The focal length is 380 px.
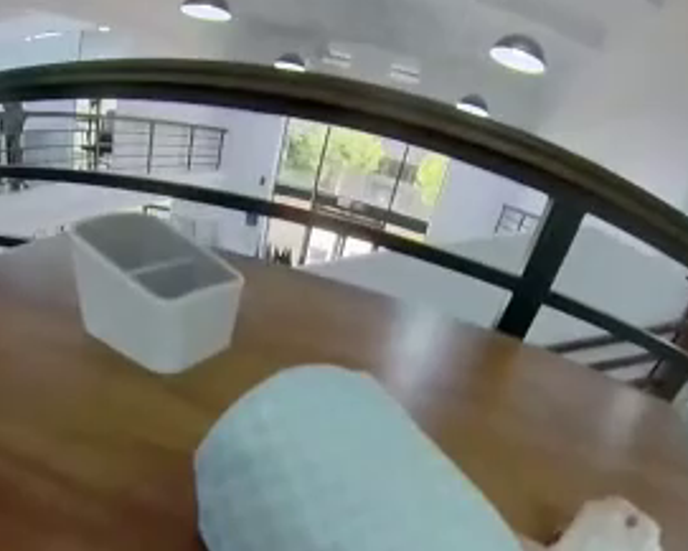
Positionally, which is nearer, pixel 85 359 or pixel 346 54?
pixel 85 359

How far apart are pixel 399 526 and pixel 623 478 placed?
11.82 inches

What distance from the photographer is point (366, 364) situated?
0.345m

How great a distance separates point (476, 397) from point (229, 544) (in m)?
0.283

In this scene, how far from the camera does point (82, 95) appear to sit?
68.8 centimetres

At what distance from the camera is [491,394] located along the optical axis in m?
0.352

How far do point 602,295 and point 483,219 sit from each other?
5350mm

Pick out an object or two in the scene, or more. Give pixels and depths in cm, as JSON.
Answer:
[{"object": "zipper pouch", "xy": [333, 534], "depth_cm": 10.5}]

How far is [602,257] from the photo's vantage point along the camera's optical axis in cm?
201.5

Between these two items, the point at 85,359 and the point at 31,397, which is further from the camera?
the point at 85,359

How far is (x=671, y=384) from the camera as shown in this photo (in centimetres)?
193.9

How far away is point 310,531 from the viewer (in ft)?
0.346

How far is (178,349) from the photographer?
0.255m

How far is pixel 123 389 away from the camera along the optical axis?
22.7cm

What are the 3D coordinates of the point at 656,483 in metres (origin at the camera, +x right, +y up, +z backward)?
(0.315, -0.176, -0.278)

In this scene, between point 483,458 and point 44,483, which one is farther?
point 483,458

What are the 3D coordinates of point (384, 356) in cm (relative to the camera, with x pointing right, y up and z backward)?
(4.1, -7.8, -37.0)

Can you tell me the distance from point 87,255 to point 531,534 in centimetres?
36.2
